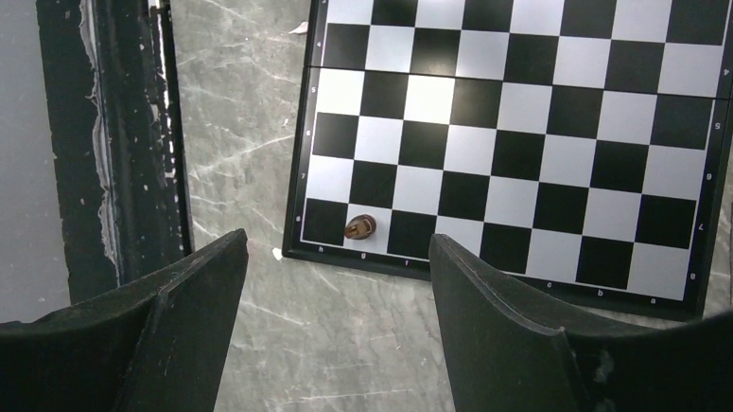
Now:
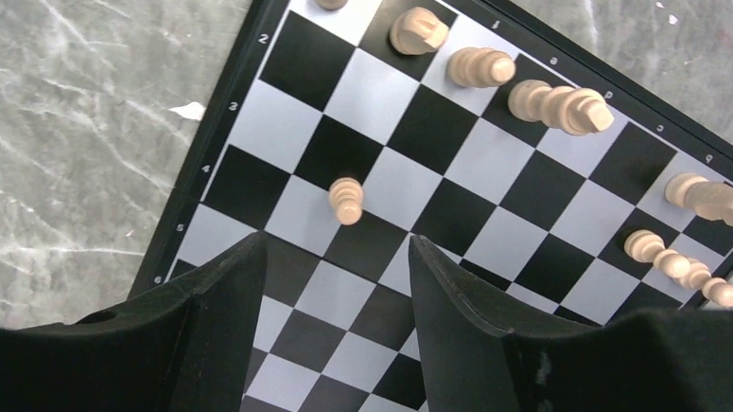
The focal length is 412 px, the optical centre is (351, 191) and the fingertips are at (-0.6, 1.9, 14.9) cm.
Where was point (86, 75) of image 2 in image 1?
[244, 33]
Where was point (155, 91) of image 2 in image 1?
[281, 25]
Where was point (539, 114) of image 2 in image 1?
out of view
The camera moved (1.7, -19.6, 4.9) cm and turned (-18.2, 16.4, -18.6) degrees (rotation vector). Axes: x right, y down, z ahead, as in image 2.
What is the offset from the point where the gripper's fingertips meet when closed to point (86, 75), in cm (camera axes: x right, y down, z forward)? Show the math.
In image 1: (244, 33)
Lens distortion: small
Corrected for the turn = (244, 33) rotated by (18.2, -16.4, 18.6) degrees = (168, -240)
Shift in y = -240 - 75 = -315 px
Pixels from centre = -240 - 191 = -431 px
Depth = (focal length × move down - pixels from centre × move ahead) / shift = (412 × (-19.6) - (-431) × 4.9) / (-315) = (-8075.2 - (-2111.9)) / (-315) = -5963.3 / (-315) = 18.9 cm
Right of the camera ≈ -12.3 cm
Down from the camera ≈ -5.4 cm
From the fingertips = (right, down, depth) - fingertips = (-12.3, -5.4, 18.9) - (-0.6, 1.9, 14.9) = (-11.7, -7.3, 4.0) cm
If I closed now, would that point be between the fingertips? no
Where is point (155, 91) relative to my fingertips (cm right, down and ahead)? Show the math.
In image 1: (281, 25)
Lens distortion: small
Corrected for the turn = (281, 25) rotated by (18.2, -16.4, 18.6) degrees = (223, -223)
Shift in y = -223 - 91 = -314 px
Pixels from centre = -223 - 191 = -414 px
Depth = (focal length × move down - pixels from centre × move ahead) / shift = (412 × (-19.6) - (-414) × 4.9) / (-314) = (-8075.2 - (-2028.6)) / (-314) = -6046.6 / (-314) = 19.3 cm
Right of the camera = (x - centre x) × depth / focal length = (155 - 351) × 19.3 / 412 = -9.2 cm
Down from the camera = (y - centre y) × depth / focal length = (91 - 191) × 19.3 / 412 = -4.7 cm
From the fingertips = (right, down, depth) - fingertips = (-9.2, -4.7, 19.3) - (-0.6, 1.9, 14.9) = (-8.6, -6.6, 4.4) cm
If I closed now, would that point be between the fingertips? no
